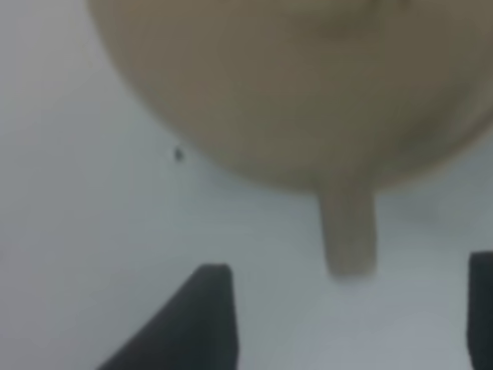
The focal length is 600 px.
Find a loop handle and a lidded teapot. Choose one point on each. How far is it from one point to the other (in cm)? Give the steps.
Loop handle: pixel (348, 235), depth ≈ 16.9 cm
Lidded teapot: pixel (321, 20), depth ≈ 15.4 cm
Gap across the image ≈ 5.8 cm
Depth gap = 16.9 - 15.4 = 1.5 cm
Straight-line distance = √(gap across the image² + depth gap²) = √(5.8² + 1.5²) = 6.0 cm
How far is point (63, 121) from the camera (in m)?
0.16
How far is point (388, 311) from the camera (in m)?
0.17
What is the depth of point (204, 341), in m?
0.10
